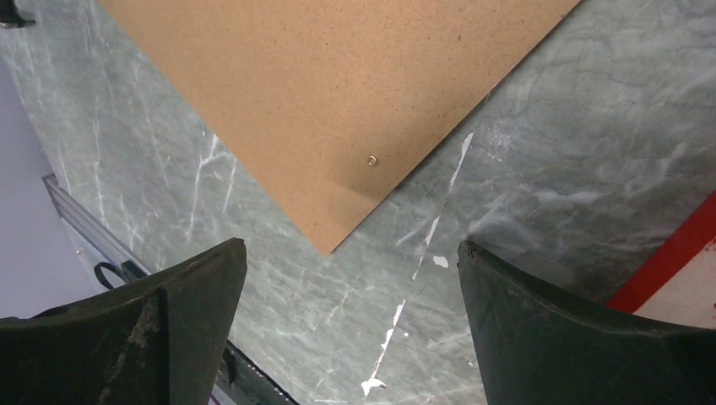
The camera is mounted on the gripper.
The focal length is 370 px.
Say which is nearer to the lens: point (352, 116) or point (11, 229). Point (352, 116)
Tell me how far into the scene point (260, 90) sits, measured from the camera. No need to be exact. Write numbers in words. Seventeen centimetres
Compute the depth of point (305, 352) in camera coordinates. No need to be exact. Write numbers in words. Twenty-nine centimetres
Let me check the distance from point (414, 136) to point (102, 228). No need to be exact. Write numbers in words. Forty-nine centimetres
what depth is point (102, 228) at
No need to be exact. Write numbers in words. Forty-seven centimetres
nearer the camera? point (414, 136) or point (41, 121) Point (414, 136)
